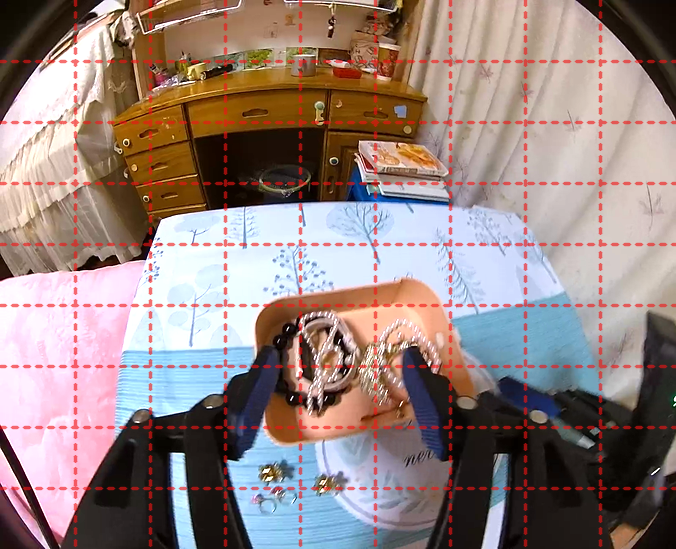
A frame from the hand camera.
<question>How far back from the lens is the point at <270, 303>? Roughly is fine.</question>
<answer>23 cm</answer>
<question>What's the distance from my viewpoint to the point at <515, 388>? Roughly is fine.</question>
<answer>16 cm</answer>
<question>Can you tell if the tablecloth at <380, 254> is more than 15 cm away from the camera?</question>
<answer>yep</answer>
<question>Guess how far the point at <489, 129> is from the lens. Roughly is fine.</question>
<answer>51 cm</answer>
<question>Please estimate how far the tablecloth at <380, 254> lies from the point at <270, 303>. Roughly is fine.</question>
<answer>17 cm</answer>
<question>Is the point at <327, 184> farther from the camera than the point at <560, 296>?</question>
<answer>yep</answer>
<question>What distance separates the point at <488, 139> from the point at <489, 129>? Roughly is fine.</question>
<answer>3 cm</answer>
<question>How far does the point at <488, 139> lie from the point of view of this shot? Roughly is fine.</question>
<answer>53 cm</answer>
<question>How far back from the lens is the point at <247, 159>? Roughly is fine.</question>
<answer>114 cm</answer>
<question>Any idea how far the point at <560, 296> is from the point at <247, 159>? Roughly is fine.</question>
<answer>133 cm</answer>
